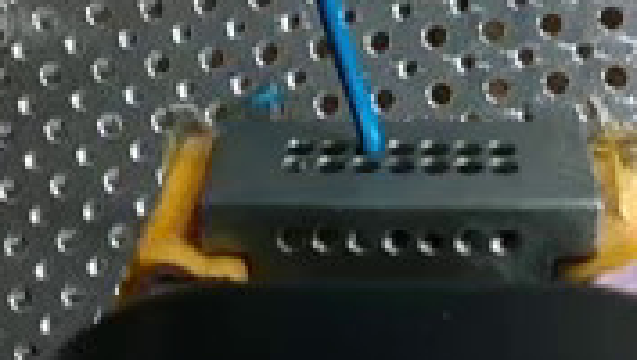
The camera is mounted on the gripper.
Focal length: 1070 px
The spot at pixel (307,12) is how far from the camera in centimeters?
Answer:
37.5
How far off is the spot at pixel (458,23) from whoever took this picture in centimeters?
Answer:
36.4
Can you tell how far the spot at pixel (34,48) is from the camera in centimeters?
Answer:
39.6
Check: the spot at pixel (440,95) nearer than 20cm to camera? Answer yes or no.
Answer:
no
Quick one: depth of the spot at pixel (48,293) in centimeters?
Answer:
40.5
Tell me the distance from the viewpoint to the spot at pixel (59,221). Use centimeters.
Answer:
40.1
